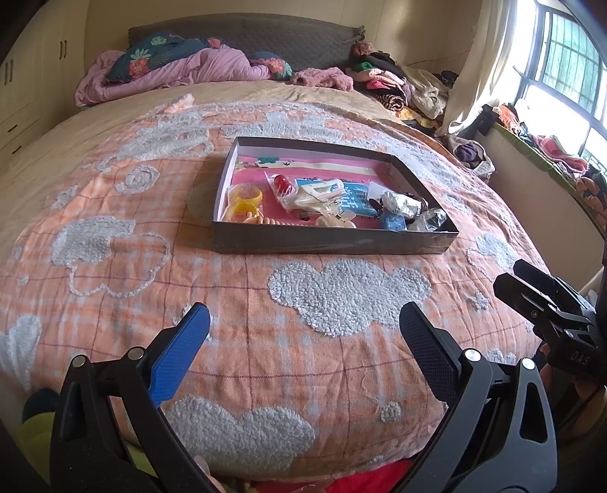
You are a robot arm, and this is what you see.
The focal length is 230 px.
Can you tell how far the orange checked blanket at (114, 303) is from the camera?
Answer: roughly 16.3 centimetres
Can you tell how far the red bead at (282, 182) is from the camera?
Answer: roughly 29.0 centimetres
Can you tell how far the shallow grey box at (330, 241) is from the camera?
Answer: roughly 23.5 centimetres
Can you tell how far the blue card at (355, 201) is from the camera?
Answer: roughly 32.4 centimetres
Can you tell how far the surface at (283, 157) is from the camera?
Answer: roughly 39.1 centimetres
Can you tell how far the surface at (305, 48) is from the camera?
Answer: roughly 147.1 centimetres
